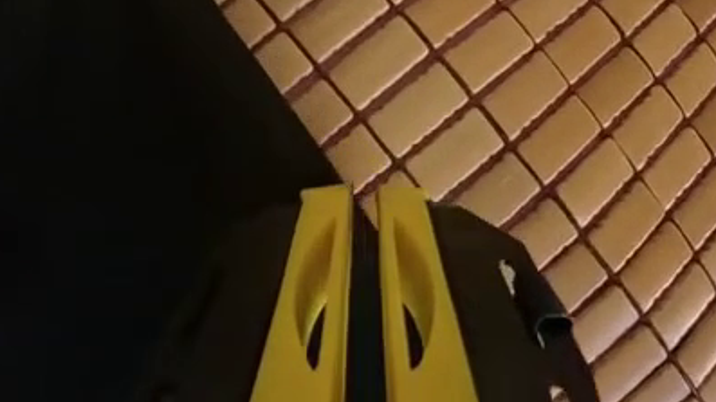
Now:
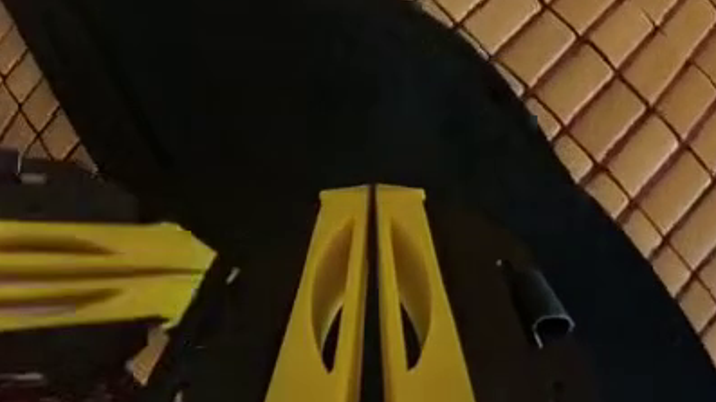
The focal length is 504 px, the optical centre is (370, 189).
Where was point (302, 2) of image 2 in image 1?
[203, 118]
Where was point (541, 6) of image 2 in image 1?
[501, 143]
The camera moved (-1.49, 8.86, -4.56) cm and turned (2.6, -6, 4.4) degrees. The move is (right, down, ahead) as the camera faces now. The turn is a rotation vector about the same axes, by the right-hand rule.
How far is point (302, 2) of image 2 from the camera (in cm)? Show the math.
In image 1: (203, 118)
Lens distortion: too large to triangulate
Depth by eye ≈ 27.3 cm
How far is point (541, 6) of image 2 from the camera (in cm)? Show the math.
In image 1: (501, 143)
Lens distortion: too large to triangulate
Depth by eye ≈ 27.0 cm
